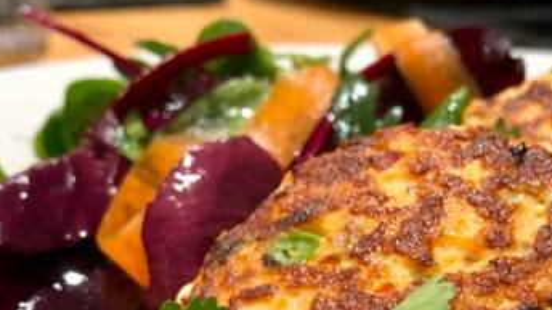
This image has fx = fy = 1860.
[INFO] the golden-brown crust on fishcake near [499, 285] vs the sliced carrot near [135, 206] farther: sliced carrot
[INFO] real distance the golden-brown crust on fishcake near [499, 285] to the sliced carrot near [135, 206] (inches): 4.1
